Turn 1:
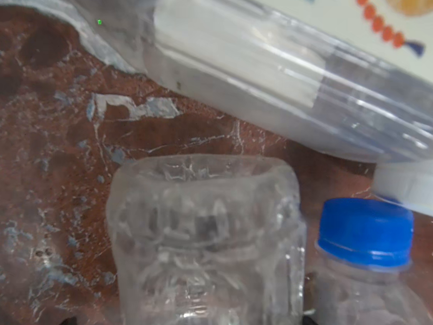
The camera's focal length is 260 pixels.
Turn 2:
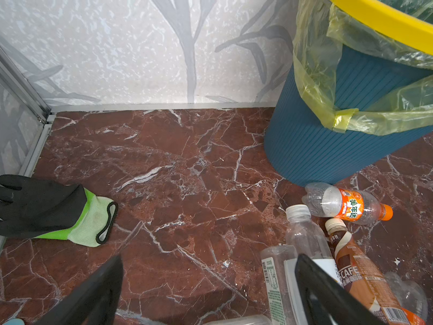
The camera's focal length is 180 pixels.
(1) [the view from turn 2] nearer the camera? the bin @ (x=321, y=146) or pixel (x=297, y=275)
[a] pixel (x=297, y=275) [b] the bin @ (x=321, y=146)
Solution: [a]
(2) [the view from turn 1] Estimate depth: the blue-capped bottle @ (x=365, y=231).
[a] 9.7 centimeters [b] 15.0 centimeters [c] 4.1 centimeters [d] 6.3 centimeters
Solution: [a]
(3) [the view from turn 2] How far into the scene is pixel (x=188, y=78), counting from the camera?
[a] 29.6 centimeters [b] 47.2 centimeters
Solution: [b]
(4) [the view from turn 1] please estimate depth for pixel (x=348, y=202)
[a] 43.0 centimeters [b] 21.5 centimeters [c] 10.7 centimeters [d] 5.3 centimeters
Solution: [c]
